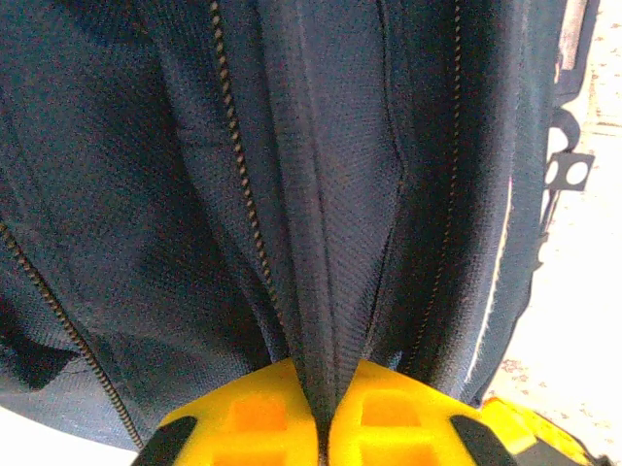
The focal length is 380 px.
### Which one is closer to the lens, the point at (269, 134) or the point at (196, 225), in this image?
point at (269, 134)

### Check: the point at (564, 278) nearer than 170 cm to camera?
Yes

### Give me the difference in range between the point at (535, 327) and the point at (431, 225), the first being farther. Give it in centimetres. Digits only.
59.5

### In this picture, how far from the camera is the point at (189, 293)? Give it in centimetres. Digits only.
8.7

